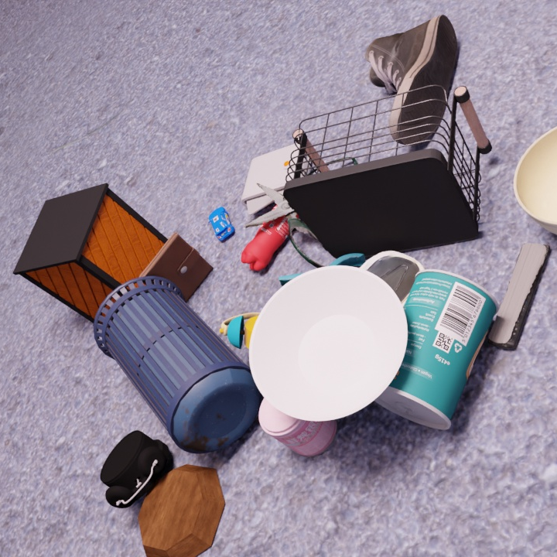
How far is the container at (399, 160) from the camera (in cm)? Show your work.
Edge pixels: (287, 171), (479, 171)
True size across the view ≈ 24.6 cm
Size in the image = 479 - 287 = 192 px
Focal length ≈ 710 px
Depth = focal length · true size / size in the image = 710 · 24.6 / 192 = 91.0 cm
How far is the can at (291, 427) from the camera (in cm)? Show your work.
Edge pixels: (258, 414), (333, 438)
True size across the view ≈ 9.3 cm
Size in the image = √((333 - 258)² + (438 - 414)²) = 79 px
Depth = focal length · true size / size in the image = 710 · 9.3 / 79 = 83.6 cm
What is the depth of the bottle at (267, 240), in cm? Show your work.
Edge pixels: (287, 216), (248, 266)
True size across the view ≈ 9.4 cm
Size in the image = √((287 - 248)² + (266 - 216)²) = 63 px
Depth = focal length · true size / size in the image = 710 · 9.4 / 63 = 105.9 cm
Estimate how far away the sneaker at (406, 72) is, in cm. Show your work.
Edge pixels: (413, 27), (413, 144)
True size across the view ≈ 17.3 cm
Size in the image = 144 - 27 = 117 px
Depth = focal length · true size / size in the image = 710 · 17.3 / 117 = 105.0 cm
